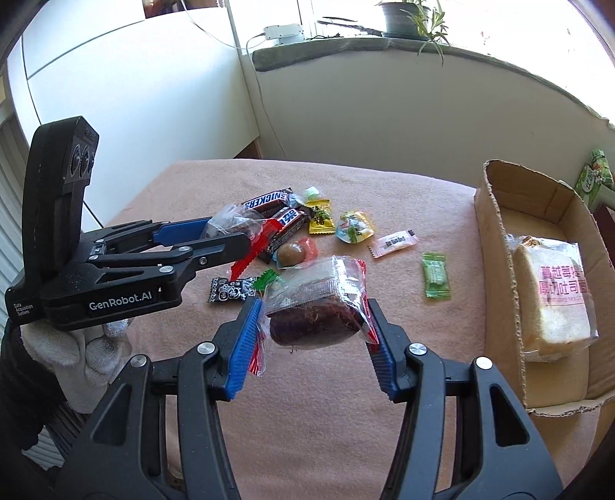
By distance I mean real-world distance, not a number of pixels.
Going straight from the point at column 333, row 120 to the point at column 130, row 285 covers 71cm.
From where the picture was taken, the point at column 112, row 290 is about 8cm away.
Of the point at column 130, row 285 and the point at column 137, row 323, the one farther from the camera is the point at column 137, row 323.
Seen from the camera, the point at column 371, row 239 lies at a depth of 24cm.
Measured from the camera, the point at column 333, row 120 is 66cm away.
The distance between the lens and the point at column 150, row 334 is 19cm.
